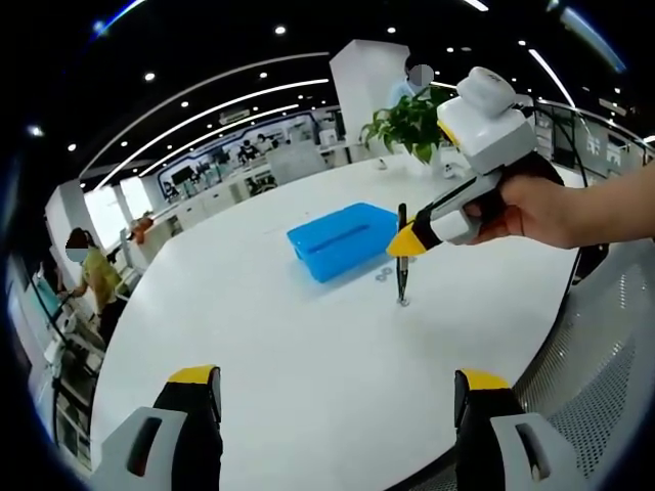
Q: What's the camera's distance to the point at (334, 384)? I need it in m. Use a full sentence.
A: In this image, the depth of the point at (334, 384) is roughly 0.193 metres.
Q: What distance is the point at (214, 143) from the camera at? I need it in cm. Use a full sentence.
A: The z-distance from the camera to the point at (214, 143) is 396.0 centimetres.
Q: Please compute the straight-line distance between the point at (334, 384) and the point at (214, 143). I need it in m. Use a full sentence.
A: Taking depth into account, the point at (334, 384) and the point at (214, 143) are 5.705 metres apart.
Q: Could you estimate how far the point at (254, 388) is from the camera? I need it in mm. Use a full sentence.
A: The camera is separated from the point at (254, 388) by 200 millimetres.
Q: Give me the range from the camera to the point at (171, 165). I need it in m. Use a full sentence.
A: The distance between the lens and the point at (171, 165) is 3.654 metres.
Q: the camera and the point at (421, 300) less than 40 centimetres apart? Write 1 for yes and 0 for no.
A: 1
